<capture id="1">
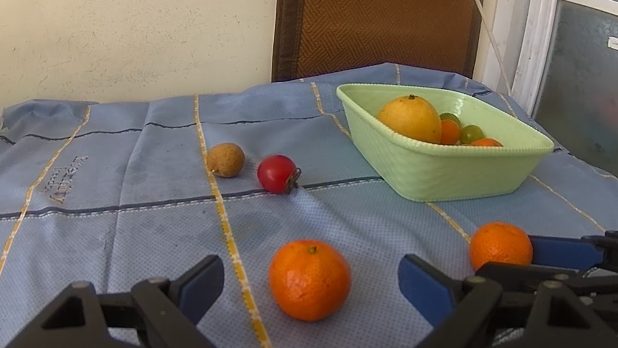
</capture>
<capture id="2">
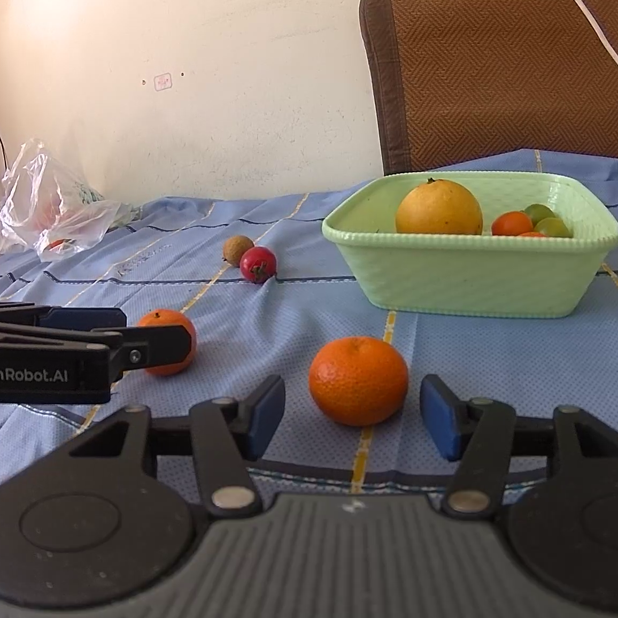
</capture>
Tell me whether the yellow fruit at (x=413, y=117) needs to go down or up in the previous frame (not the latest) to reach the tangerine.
down
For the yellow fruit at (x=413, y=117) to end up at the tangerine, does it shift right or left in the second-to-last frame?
left
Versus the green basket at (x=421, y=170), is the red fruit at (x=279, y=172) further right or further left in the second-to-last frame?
left
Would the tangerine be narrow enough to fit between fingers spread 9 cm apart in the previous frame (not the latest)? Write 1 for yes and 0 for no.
1
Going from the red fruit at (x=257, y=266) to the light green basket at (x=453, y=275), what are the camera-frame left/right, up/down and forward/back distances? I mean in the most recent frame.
12.1 cm right, 1.0 cm down and 8.4 cm back
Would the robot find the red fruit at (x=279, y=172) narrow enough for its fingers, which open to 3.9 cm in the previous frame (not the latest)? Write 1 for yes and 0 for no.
1
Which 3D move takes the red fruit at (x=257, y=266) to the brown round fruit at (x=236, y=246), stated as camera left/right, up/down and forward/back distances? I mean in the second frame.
2.7 cm left, 1.9 cm up and 3.6 cm forward
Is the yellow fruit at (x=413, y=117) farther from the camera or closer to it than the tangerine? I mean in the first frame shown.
farther
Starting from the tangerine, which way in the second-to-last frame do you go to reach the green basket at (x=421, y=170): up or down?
up
